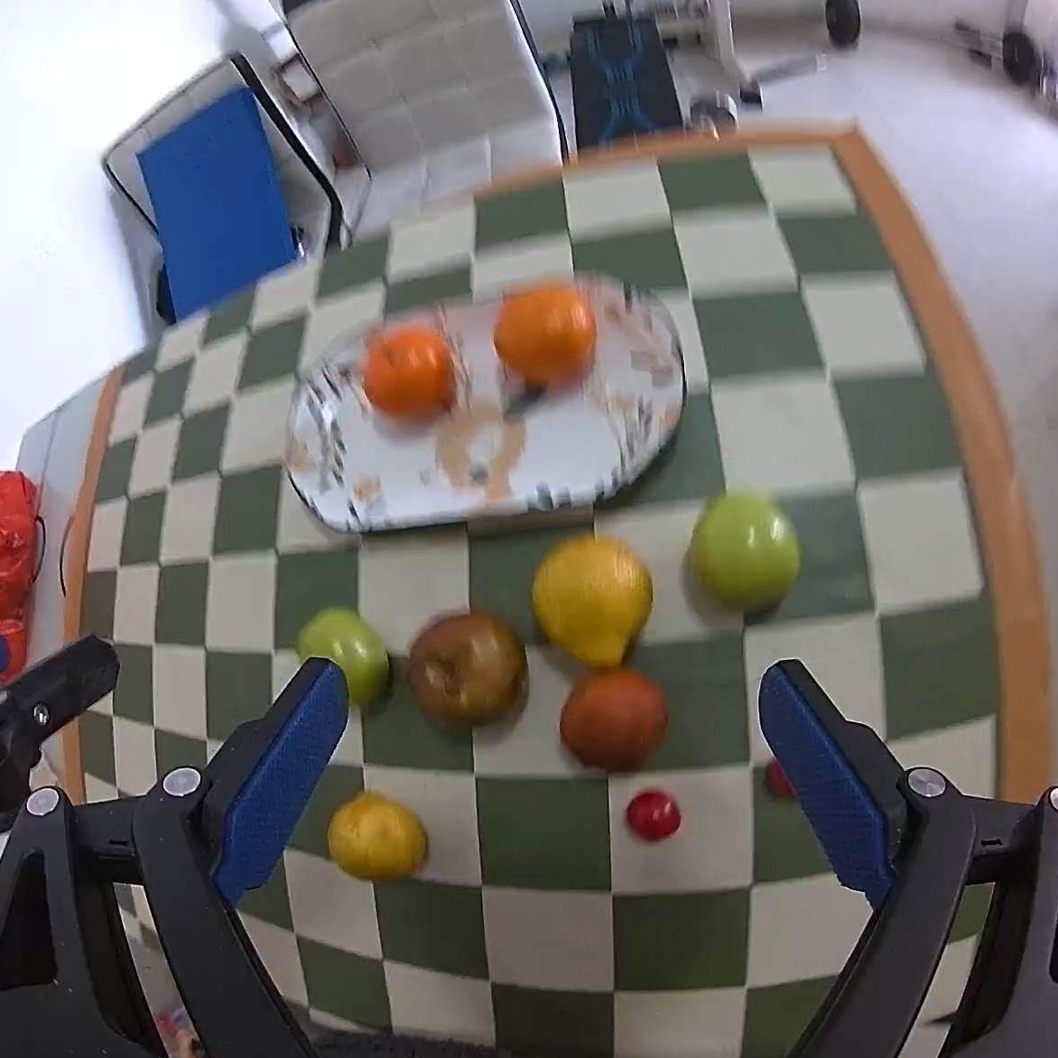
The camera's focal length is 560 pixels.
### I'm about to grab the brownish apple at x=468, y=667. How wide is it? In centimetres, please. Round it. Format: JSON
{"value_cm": 6}

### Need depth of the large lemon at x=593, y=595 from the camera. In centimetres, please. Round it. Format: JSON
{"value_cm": 26}

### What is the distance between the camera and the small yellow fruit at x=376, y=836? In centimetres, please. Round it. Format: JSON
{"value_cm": 26}

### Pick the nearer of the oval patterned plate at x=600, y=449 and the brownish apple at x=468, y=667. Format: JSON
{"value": "brownish apple"}

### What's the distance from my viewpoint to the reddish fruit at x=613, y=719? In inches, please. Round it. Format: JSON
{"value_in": 10}

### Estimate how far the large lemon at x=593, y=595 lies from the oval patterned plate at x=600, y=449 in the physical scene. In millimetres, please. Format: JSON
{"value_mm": 105}

